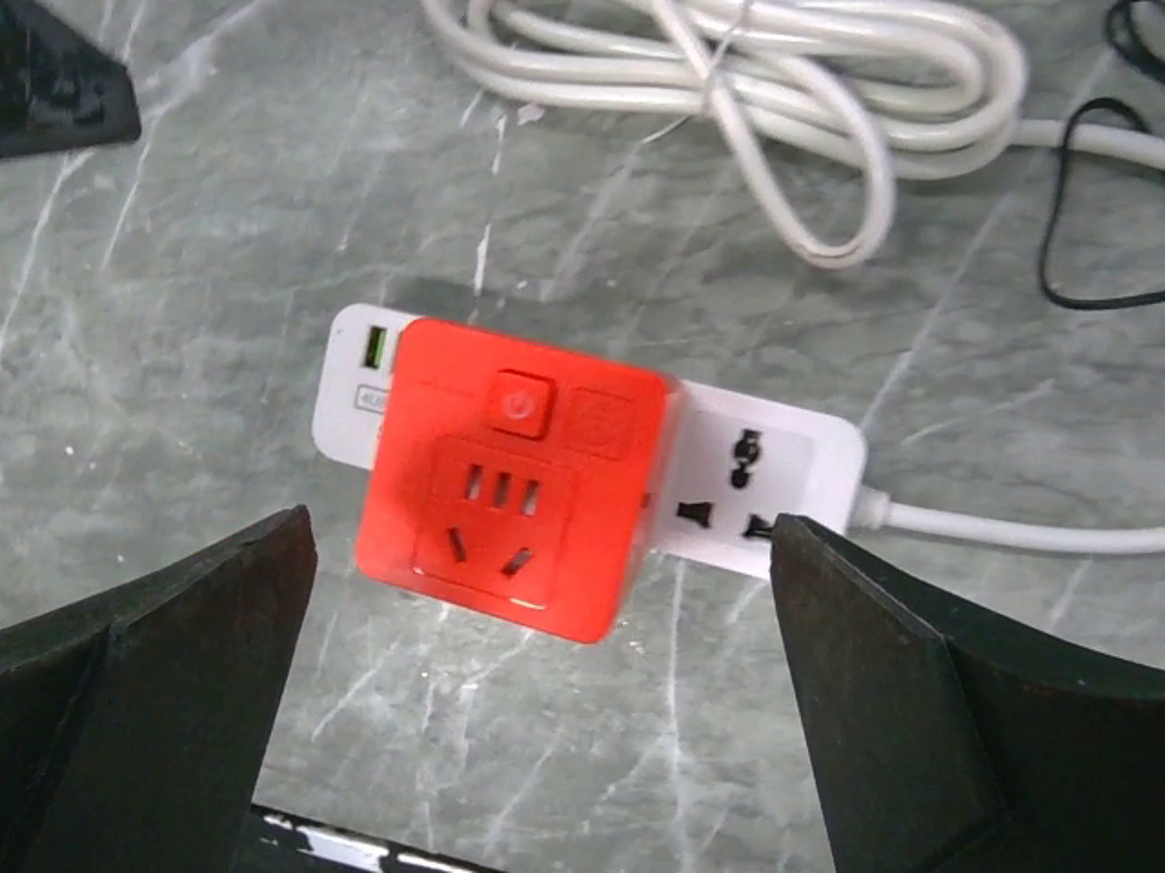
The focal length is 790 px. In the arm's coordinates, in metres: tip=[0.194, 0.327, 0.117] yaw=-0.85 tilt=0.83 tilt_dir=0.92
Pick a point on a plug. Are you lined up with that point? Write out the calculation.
Plug: at (523, 441)
Where the gripper would land, going straight down: (562, 518)
Error right in the picture: about -0.008 m
Error up in the picture: about 0.016 m
Picture right, in the arm's axes = (cos(yaw), sin(yaw)) = (cos(-0.85), sin(-0.85)) = (0.660, -0.751)
Picture up, in the arm's axes = (-sin(yaw), cos(yaw)) = (0.751, 0.660)
Move = error right * picture right + error up * picture up = -0.008 * (0.660, -0.751) + 0.016 * (0.751, 0.660) = (0.007, 0.017) m
New position = tip + move = (0.194, 0.327) + (0.007, 0.017) = (0.201, 0.344) m
Distance to move = sqrt(0.007^2 + 0.017^2) = 0.018 m
Lined up (within 0.02 m)? 0.018 < 0.02, so yes
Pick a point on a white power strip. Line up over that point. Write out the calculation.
White power strip: at (765, 459)
Where the gripper would land, going straight down: (562, 518)
Error right in the picture: about 0.042 m
Error up in the picture: about 0.007 m
Picture right, in the arm's axes = (cos(yaw), sin(yaw)) = (cos(-0.85), sin(-0.85)) = (0.660, -0.751)
Picture up, in the arm's axes = (-sin(yaw), cos(yaw)) = (0.751, 0.660)
Move = error right * picture right + error up * picture up = 0.042 * (0.660, -0.751) + 0.007 * (0.751, 0.660) = (0.033, -0.027) m
New position = tip + move = (0.194, 0.327) + (0.033, -0.027) = (0.227, 0.300) m
Distance to move = sqrt(0.033^2 + (-0.027)^2) = 0.043 m
Lined up to begin with (within 0.02 m)? 0.043 >= 0.02, so no
